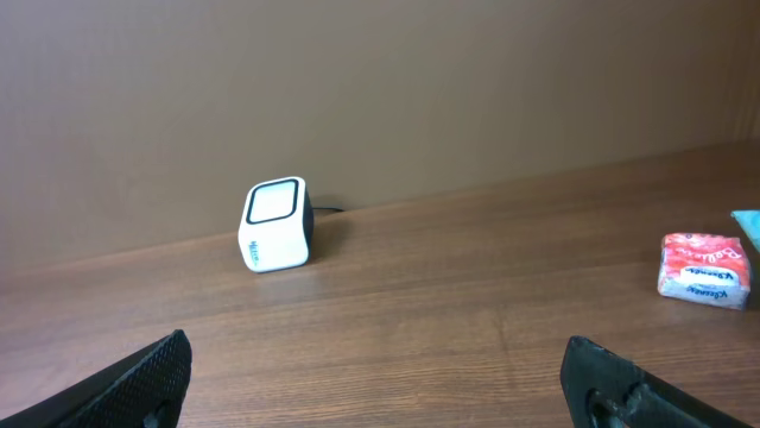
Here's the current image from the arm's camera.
To grab the red-and-white packet, do I steer left or right? Reply in plain English.
The red-and-white packet lies to the gripper's right.

Tell me if the white box-shaped barcode scanner is further right than the fingers. Answer yes or no.
no

The red-and-white packet: how far in front of the fingers, along the direction the hand points? Reply in plain English.
The along-axis distance from the fingertips to the red-and-white packet works out to 20.5 cm.

How far ahead of the fingertips is the white box-shaped barcode scanner, measured along the gripper's pointing direction? Reply in plain English.
Along the tool axis, the white box-shaped barcode scanner sits beyond the tool tip by 37.6 cm.

